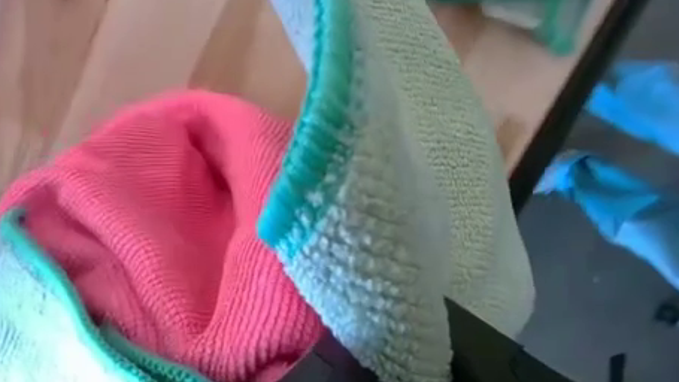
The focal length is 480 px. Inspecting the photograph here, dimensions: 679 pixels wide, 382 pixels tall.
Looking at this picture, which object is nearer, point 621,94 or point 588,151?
point 621,94

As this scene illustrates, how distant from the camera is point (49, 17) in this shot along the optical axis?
23.7 centimetres

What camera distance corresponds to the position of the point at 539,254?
1235 millimetres

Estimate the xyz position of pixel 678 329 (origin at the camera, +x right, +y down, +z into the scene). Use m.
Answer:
(1.028, 0.417, 1.390)

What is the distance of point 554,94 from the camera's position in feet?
0.973

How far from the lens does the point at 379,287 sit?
0.073 meters

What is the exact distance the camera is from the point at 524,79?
0.290 m

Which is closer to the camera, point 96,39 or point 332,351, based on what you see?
point 332,351

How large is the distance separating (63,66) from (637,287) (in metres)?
1.496

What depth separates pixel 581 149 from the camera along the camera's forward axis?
45.46 inches

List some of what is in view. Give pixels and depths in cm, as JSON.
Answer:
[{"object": "light green towel", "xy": [399, 221], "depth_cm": 7.6}]

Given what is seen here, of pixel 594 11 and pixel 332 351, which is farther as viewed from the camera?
pixel 594 11

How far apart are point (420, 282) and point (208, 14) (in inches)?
8.51

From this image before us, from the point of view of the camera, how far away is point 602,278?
1290mm

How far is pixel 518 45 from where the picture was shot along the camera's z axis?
28.4 cm

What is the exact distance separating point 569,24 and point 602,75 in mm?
46

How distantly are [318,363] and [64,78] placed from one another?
23.4 centimetres

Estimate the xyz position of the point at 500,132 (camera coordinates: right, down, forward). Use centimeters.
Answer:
(9.9, -3.6, 29.6)
